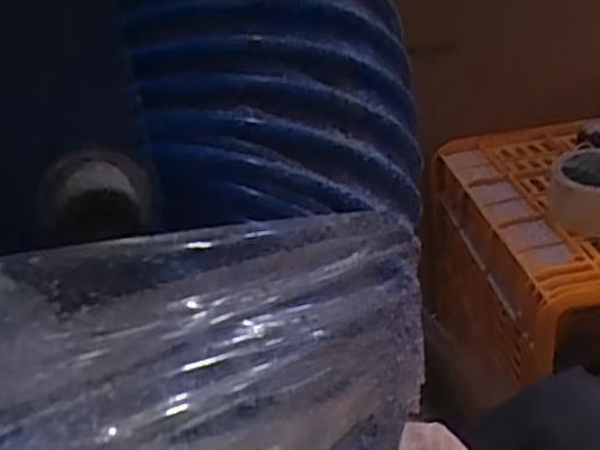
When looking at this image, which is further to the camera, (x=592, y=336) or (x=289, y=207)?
(x=592, y=336)

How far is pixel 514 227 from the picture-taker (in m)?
0.772

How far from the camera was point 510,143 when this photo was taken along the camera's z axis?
99.5 centimetres

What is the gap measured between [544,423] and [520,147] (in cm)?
57.7

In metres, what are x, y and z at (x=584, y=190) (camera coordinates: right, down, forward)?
(0.303, -0.037, 0.736)

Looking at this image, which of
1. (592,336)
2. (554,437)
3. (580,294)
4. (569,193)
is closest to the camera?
(554,437)

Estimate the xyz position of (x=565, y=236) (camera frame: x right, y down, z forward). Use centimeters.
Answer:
(27.8, 1.2, 72.6)

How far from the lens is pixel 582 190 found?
2.423 ft

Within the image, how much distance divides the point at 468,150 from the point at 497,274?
0.254 metres

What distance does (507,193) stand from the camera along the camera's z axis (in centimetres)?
85.4

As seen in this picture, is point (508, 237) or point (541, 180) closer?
point (508, 237)

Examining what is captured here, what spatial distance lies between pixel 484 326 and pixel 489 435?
412 mm

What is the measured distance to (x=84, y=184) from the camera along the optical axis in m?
0.128

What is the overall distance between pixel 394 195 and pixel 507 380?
784 millimetres

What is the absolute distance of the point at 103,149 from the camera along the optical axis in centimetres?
13.9

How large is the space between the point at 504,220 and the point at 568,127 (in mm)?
266

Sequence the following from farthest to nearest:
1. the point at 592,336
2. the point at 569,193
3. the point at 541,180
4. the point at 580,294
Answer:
the point at 592,336 > the point at 541,180 > the point at 569,193 > the point at 580,294

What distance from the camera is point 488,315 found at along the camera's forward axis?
0.897 m

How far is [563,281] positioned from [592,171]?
6.57 inches

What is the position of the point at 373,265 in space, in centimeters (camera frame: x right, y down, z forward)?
(1.8, 1.0, 17.0)

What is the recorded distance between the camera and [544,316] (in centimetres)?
63.7

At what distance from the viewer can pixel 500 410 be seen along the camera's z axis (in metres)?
0.516

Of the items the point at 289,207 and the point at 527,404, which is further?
the point at 527,404
